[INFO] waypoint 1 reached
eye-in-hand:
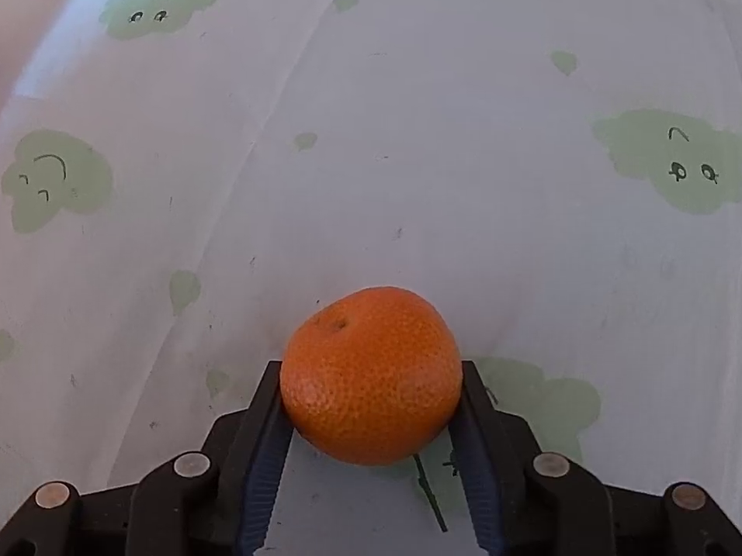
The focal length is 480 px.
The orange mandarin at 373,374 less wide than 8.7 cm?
Yes
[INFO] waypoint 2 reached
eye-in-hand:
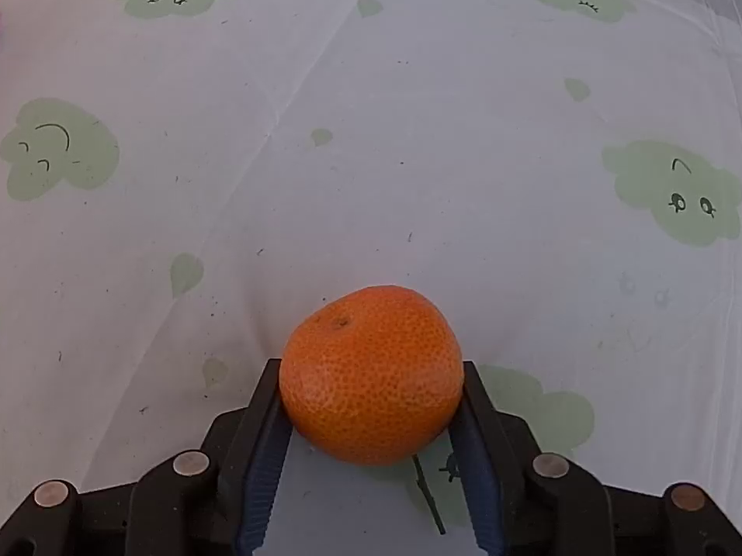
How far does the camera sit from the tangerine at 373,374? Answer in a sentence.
I'd estimate 9.2 cm.
